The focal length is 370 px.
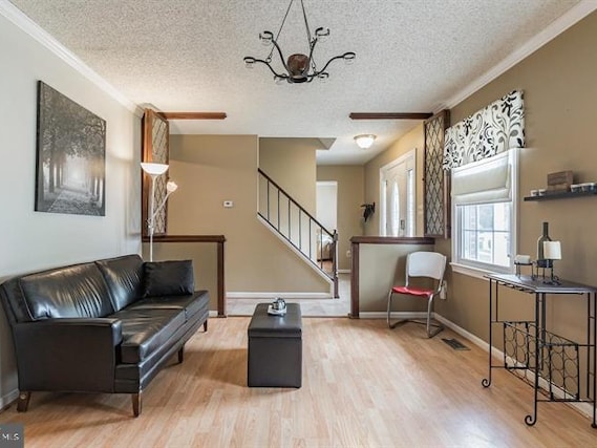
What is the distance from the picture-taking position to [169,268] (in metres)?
3.86

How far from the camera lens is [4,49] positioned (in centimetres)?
237

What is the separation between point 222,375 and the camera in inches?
118

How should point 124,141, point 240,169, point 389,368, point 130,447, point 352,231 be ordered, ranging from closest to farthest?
point 130,447
point 389,368
point 124,141
point 240,169
point 352,231

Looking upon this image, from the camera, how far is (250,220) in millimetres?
5934

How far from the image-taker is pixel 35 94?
2.67 m

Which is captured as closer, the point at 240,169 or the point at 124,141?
the point at 124,141

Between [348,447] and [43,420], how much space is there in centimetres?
186

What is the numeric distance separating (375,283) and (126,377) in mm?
3310

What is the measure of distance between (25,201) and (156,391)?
1.66 meters

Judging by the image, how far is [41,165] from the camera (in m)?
2.73

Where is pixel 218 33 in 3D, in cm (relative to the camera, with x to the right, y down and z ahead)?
(-59, -142, 274)

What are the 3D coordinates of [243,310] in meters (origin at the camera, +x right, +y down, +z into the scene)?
(-0.76, 1.20, 5.16)

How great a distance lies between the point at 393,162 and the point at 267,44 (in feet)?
14.0

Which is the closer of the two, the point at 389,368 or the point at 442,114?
the point at 389,368

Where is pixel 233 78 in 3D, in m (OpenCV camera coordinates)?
(-0.63, -1.42, 3.59)

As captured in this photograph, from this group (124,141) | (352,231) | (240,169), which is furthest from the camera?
(352,231)

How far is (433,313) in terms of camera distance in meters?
4.94

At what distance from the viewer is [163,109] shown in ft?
15.1

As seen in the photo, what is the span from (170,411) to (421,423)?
5.22 ft

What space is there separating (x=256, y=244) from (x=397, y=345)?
288cm

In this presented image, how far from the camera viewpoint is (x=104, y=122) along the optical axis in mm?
3704

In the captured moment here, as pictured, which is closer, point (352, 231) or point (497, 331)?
point (497, 331)
